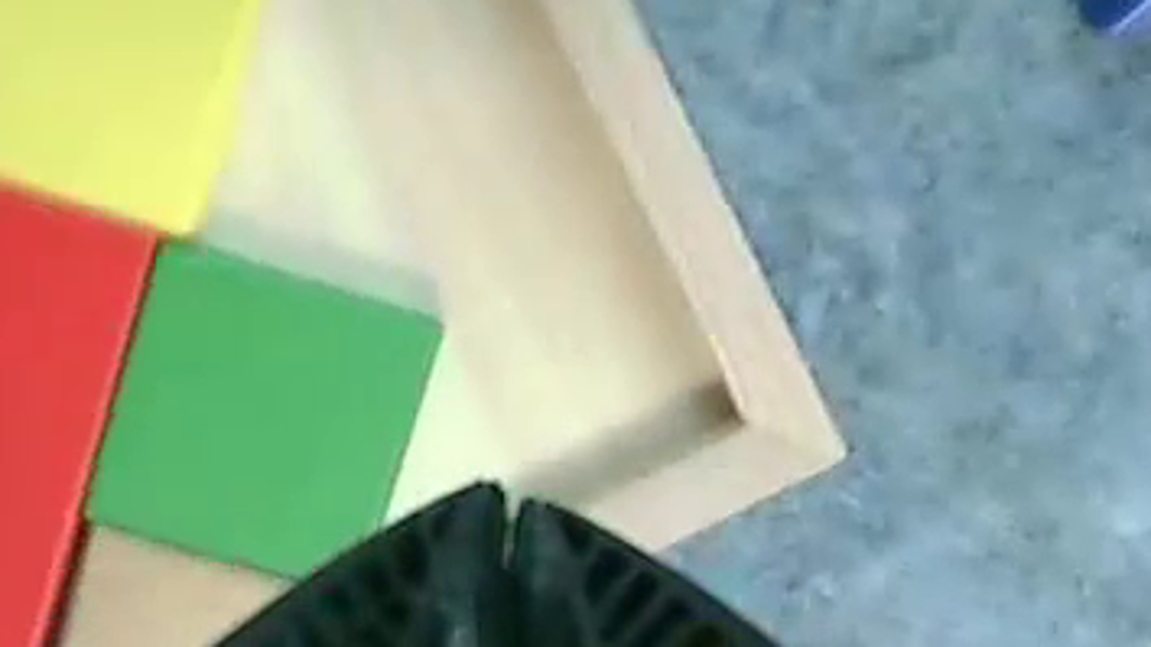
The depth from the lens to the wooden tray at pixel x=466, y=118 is 7.2 in.
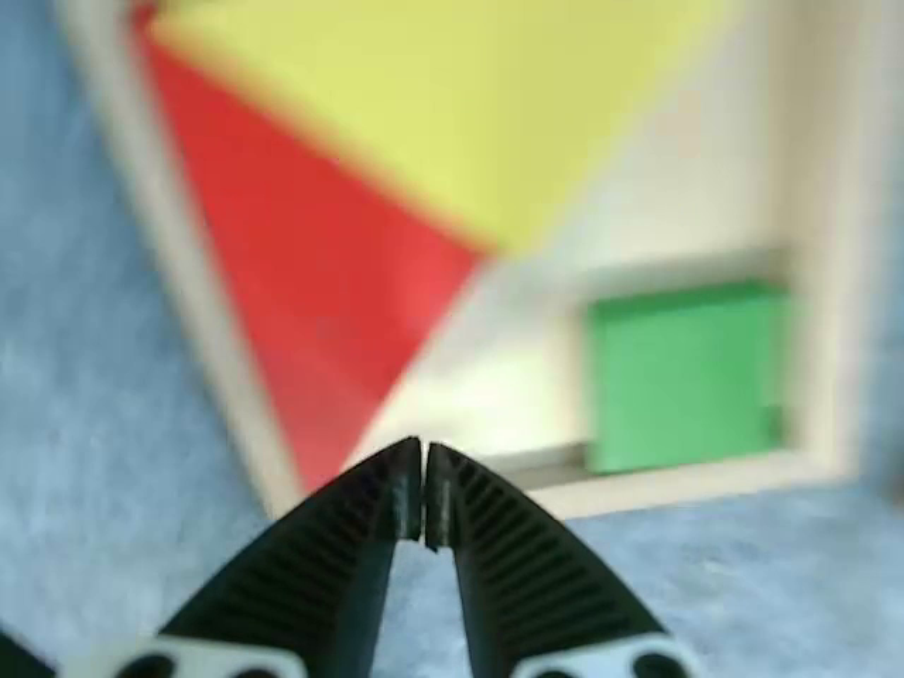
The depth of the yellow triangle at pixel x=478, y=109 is 3.9 in.
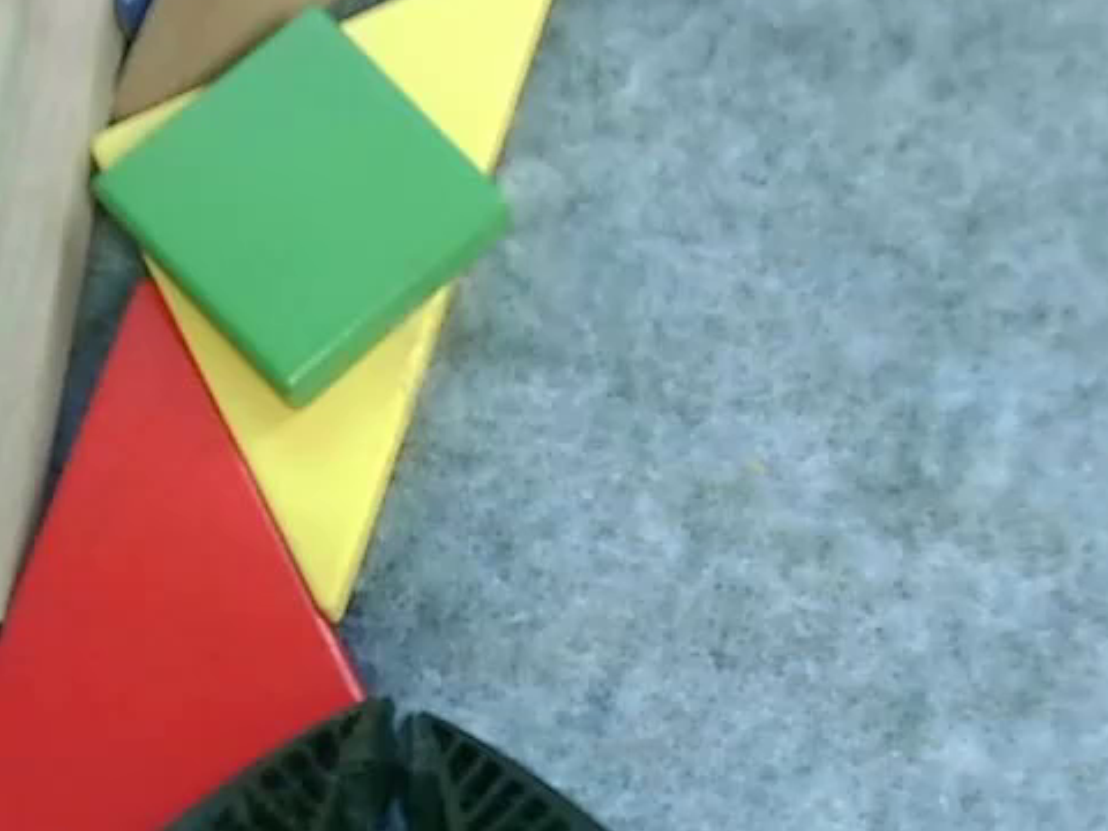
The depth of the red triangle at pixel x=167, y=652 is 4.7 in.
